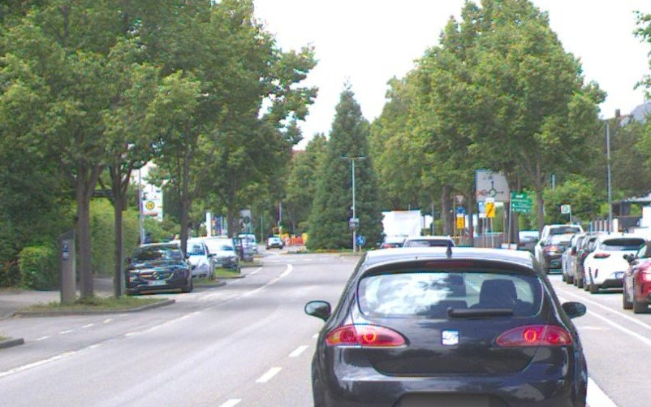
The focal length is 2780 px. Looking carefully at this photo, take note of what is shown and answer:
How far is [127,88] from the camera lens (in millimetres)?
59984

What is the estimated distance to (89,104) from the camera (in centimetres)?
5981

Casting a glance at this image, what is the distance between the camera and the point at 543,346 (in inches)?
646

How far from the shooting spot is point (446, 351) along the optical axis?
16.3 metres

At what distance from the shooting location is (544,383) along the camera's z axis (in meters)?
16.3

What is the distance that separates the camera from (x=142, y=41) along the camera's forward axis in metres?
59.5

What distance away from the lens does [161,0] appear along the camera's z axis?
61306mm
